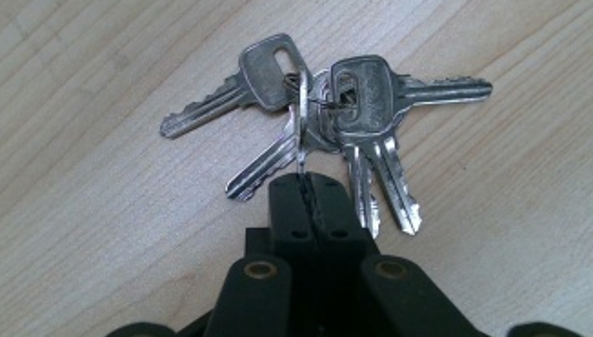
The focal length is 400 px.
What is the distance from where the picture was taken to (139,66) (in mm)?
130

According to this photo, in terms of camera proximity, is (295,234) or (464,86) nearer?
(295,234)

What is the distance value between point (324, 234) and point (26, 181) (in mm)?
107

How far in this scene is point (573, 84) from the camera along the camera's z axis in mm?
132

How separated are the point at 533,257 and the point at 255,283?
10.0 centimetres

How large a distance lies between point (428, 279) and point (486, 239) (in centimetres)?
6.8

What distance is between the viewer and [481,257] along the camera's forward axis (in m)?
0.127

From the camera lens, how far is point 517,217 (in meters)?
0.128

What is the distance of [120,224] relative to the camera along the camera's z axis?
12.5cm

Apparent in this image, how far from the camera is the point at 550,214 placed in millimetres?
128

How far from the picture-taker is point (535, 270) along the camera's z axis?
0.127 meters

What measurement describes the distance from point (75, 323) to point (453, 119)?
14.0 cm

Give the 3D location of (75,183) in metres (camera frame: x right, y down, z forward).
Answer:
(-0.074, 0.005, 0.126)

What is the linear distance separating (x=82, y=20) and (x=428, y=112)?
0.119 meters

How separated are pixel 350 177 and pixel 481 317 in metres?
0.059

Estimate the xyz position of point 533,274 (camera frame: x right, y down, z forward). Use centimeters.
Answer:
(7.3, 3.3, 12.7)

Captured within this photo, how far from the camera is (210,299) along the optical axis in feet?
0.407

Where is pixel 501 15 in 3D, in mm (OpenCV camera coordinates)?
(65, -49, 134)

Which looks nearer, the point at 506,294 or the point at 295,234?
the point at 295,234

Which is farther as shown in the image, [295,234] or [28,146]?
[28,146]

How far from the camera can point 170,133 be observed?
0.419 ft
